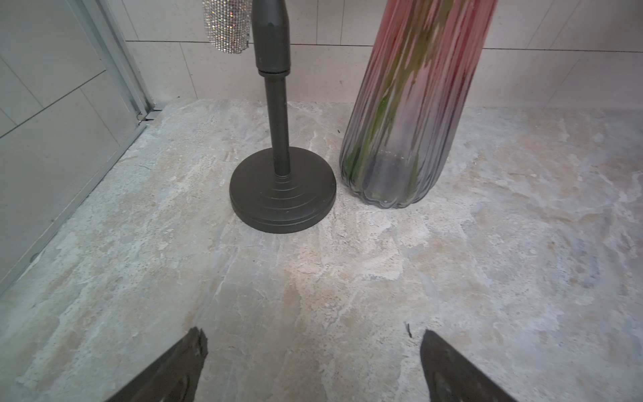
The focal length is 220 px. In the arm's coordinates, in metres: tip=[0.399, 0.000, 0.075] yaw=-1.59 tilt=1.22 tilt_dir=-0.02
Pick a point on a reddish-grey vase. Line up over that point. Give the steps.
Reddish-grey vase: pixel (399, 138)
Spot straight below the gripper: (315, 363)
Offset right in the image ≈ 0.069 m
Offset up in the image ≈ 0.139 m
Image right, in the arm's axes = (cos(yaw), sin(yaw)) = (cos(-1.59), sin(-1.59)) = (-0.019, -1.000)
Image up, in the arm's axes = (-sin(yaw), cos(yaw)) = (1.000, -0.019)
Move = offset right × image right + offset up × image up = 0.069 × (-0.019, -1.000) + 0.139 × (1.000, -0.019) = (0.138, -0.072) m
New position = tip + move = (0.399, 0.000) + (0.138, -0.072) = (0.537, -0.072) m
Distance to move = √(0.138² + (-0.072)²) = 0.156 m
Lined up already (within 0.02 m)? 0.156 ≥ 0.02, so no
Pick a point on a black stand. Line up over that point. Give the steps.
Black stand: pixel (282, 188)
Spot straight below the gripper: (315, 363)
Offset right in the image ≈ -0.035 m
Offset up in the image ≈ 0.137 m
Image right, in the arm's axes = (cos(yaw), sin(yaw)) = (cos(-1.59), sin(-1.59)) = (-0.019, -1.000)
Image up, in the arm's axes = (-sin(yaw), cos(yaw)) = (1.000, -0.019)
Move = offset right × image right + offset up × image up = -0.035 × (-0.019, -1.000) + 0.137 × (1.000, -0.019) = (0.138, 0.032) m
New position = tip + move = (0.399, 0.000) + (0.138, 0.032) = (0.537, 0.032) m
Distance to move = √(0.138² + 0.032²) = 0.142 m
Lined up already (within 0.02 m)? 0.142 ≥ 0.02, so no
